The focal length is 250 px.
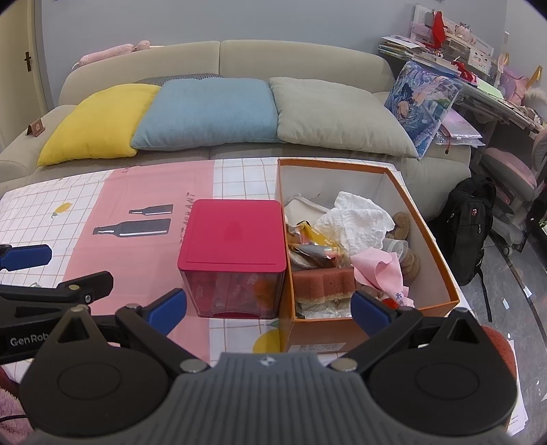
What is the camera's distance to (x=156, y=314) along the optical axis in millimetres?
95

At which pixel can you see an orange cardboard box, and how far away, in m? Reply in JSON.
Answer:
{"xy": [434, 253], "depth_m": 0.306}

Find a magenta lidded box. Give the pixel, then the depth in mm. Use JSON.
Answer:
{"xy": [232, 253], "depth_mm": 283}

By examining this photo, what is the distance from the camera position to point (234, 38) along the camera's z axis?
112.9 centimetres

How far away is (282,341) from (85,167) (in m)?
0.76

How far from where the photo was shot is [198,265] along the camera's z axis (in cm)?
26.8

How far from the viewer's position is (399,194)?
0.41 m

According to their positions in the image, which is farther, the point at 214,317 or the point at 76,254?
the point at 76,254

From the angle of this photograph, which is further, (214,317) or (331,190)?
(331,190)

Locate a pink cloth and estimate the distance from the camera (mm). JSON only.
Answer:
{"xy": [379, 270], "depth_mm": 279}

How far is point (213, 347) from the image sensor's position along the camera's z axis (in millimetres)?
316

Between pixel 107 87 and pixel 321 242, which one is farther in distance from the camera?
pixel 107 87

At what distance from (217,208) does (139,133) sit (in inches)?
18.94

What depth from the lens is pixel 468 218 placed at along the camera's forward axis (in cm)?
72.7

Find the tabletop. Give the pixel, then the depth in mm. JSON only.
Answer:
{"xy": [239, 178], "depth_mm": 583}

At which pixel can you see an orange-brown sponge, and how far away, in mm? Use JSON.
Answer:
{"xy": [324, 279], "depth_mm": 276}

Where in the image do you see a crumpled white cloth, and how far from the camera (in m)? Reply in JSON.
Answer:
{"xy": [355, 223], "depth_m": 0.386}

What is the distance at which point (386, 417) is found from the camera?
3.6cm

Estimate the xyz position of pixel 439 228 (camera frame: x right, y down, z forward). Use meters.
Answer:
(0.660, -0.011, 0.844)

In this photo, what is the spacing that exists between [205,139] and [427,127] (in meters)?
0.75

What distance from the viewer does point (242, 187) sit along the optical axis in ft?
1.85

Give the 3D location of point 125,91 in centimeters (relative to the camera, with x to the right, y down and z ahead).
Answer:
(-54.2, -52.5, 74.5)

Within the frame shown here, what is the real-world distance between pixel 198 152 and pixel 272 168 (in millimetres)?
244
